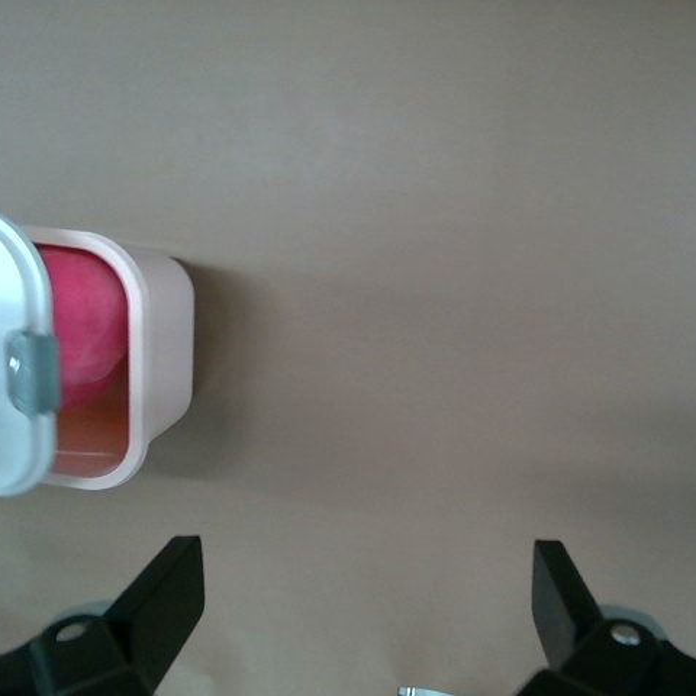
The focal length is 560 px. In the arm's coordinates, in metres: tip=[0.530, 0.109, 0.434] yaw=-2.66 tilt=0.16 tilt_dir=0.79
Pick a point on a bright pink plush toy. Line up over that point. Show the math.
Bright pink plush toy: pixel (90, 300)
Where the gripper would land: (458, 339)
Offset right in the image ≈ -0.301 m
Offset up in the image ≈ 0.053 m
Image right, in the arm's axes = (cos(yaw), sin(yaw)) = (cos(-2.66), sin(-2.66)) = (-0.886, -0.463)
Image up, in the arm's axes = (-sin(yaw), cos(yaw)) = (0.463, -0.886)
Move = offset right · image right + offset up · image up = -0.301 · (-0.886, -0.463) + 0.053 · (0.463, -0.886) = (0.291, 0.092) m
Goal = tip + move = (0.530, 0.109) + (0.291, 0.092) = (0.821, 0.201) m
Distance to move = √(0.291² + 0.092²) = 0.305 m
Lined up already (within 0.02 m)? 0.305 ≥ 0.02, so no
